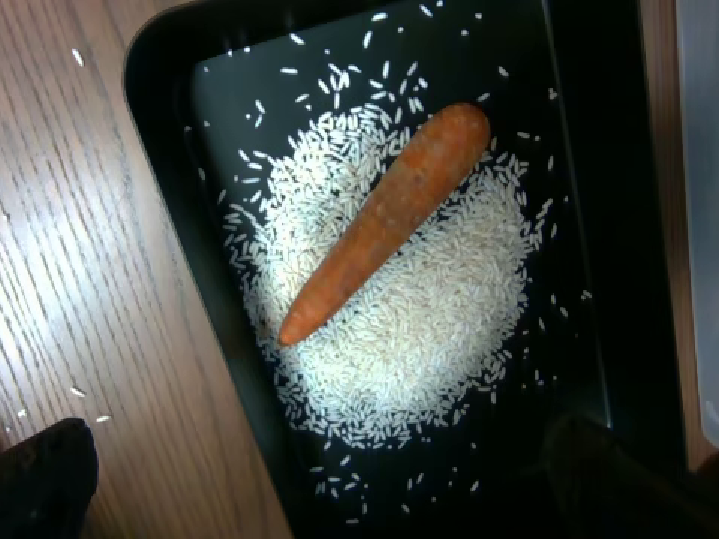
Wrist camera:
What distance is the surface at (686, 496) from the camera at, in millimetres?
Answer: 66 millimetres.
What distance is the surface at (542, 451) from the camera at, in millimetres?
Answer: 275 millimetres.
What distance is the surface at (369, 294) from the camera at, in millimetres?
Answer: 232 millimetres.
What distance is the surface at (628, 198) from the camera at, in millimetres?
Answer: 220 millimetres.
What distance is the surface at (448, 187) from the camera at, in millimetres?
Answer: 205 millimetres.
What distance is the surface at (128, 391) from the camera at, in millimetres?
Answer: 228 millimetres.
